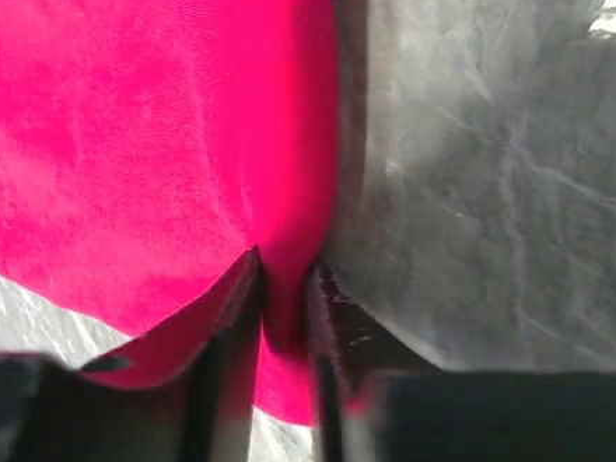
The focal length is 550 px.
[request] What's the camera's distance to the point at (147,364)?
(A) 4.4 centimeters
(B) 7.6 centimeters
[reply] (B) 7.6 centimeters
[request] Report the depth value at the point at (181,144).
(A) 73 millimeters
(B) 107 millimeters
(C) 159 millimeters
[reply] (C) 159 millimeters
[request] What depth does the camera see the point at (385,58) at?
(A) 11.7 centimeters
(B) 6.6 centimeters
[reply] (A) 11.7 centimeters
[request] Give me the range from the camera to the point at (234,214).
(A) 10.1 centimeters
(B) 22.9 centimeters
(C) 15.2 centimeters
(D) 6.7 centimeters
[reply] (C) 15.2 centimeters
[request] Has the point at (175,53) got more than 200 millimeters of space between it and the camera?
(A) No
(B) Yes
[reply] (A) No
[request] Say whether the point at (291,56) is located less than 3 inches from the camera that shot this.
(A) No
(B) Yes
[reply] (A) No
